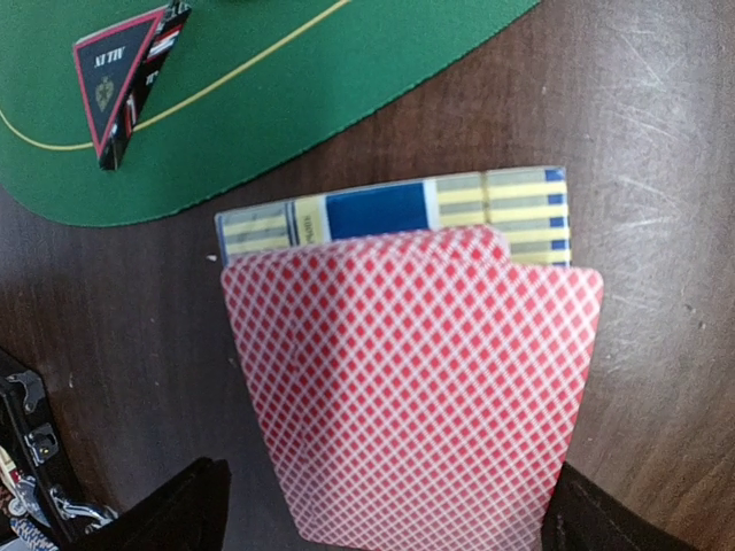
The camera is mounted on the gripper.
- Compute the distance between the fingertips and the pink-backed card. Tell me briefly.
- My estimate: 0.041 meters.
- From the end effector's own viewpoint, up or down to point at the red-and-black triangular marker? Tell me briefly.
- Direction: up.
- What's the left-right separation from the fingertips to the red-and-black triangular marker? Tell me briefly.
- About 0.096 meters to the left, I think.
